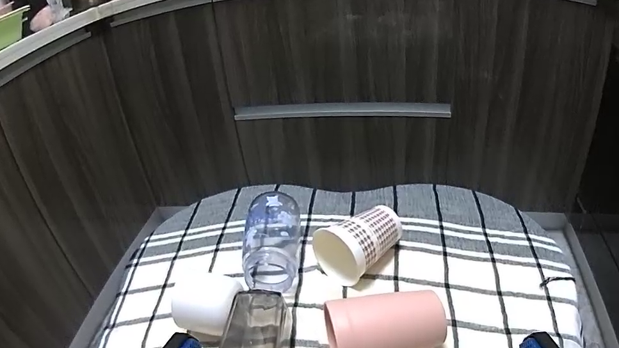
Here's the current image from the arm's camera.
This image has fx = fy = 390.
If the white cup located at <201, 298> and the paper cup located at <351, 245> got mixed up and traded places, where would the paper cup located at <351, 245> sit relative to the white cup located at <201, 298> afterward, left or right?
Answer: Left.
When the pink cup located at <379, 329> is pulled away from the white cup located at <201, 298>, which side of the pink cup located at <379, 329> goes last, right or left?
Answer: Left.
